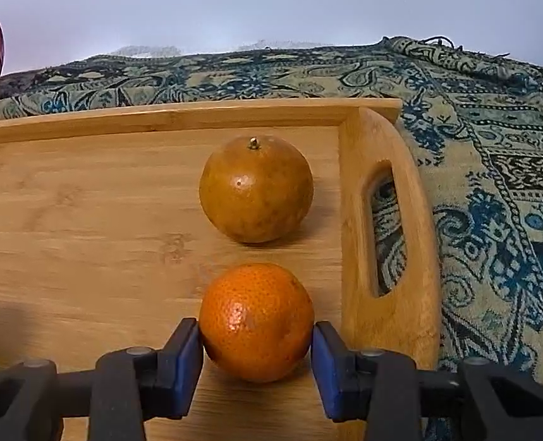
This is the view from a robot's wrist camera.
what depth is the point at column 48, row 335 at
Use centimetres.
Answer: Roughly 19.8 cm from the viewpoint.
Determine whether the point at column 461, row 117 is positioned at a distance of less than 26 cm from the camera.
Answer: Nope.
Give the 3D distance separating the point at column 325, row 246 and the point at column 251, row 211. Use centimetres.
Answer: Straight line: 4.3 cm.
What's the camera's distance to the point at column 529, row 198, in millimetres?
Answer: 255 mm.
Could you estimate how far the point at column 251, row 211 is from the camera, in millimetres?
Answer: It's about 210 mm away.
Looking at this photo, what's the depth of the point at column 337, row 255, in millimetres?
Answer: I'd estimate 224 mm.
